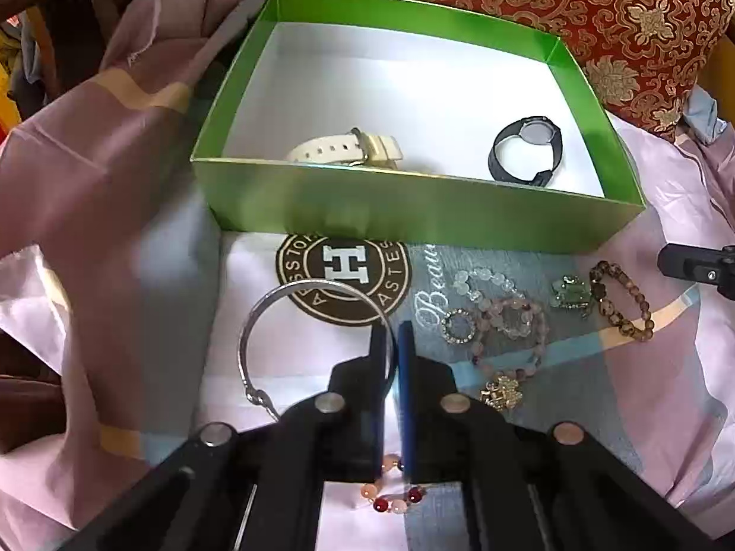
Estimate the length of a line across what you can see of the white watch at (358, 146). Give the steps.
Real size ≈ 5.6 cm
Opposite edges: (301, 143), (400, 149)
Size in the image = √((400 − 301)² + (149 − 143)²) = 99 px
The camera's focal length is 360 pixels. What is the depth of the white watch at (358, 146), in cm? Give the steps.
Distance = focal length × real size / size in the image = 360 × 5.6 / 99 = 20.4 cm
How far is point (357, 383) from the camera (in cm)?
9.0
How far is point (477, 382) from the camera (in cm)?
19.5
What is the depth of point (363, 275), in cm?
22.0
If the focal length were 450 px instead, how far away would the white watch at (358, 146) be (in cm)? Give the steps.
Distance = focal length × real size / size in the image = 450 × 5.6 / 99 = 25.5 cm
